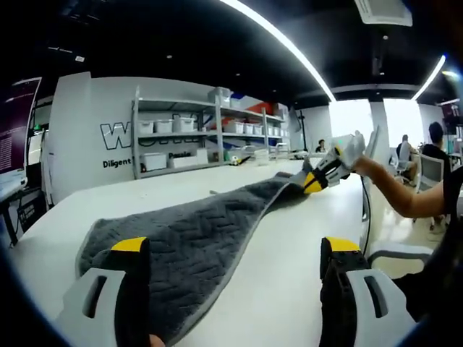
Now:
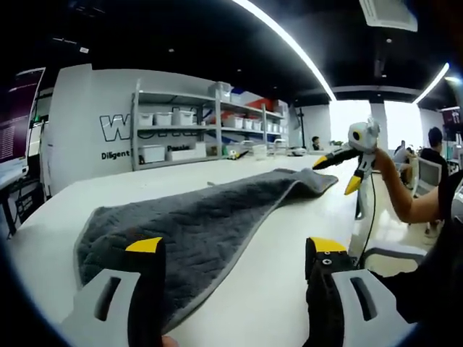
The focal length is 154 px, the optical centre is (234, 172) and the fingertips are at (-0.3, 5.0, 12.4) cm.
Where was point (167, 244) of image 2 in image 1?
[167, 253]
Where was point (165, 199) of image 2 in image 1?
[166, 210]
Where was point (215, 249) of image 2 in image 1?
[215, 257]
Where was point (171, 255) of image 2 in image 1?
[173, 265]
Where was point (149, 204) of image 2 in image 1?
[150, 216]
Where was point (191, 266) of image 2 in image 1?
[194, 275]
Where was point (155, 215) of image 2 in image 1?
[156, 227]
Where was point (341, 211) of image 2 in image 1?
[346, 212]
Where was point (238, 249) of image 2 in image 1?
[236, 255]
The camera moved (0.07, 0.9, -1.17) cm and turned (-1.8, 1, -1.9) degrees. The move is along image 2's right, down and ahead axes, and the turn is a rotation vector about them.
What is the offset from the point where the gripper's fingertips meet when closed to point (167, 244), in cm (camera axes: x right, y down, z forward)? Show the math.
In image 1: (167, 253)
Lens distortion: too large to triangulate
Estimated depth: about 15.5 cm
Right of the camera: about -7.9 cm
Down from the camera: about 8.5 cm
From the fingertips = (right, down, depth) - fingertips = (-7.9, 8.5, 15.5) - (-0.3, 5.0, 12.4) = (-7.6, 3.5, 3.1) cm
Is that point where the fingertips would close? no
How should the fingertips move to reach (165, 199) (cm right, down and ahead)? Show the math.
In image 1: (166, 210)
Lens distortion: small
Corrected for the turn = (166, 210) rotated by (1.8, -1, 1.9) degrees = (162, 203)
Shift in y = 203 - 199 = 4 px, too small to triangulate
Estimated depth: about 32.2 cm
Right of the camera: about -15.8 cm
Down from the camera: about 6.2 cm
From the fingertips = (right, down, depth) - fingertips = (-15.8, 6.2, 32.2) - (-0.3, 5.0, 12.4) = (-15.5, 1.2, 19.8) cm
Is that point where the fingertips would close? no
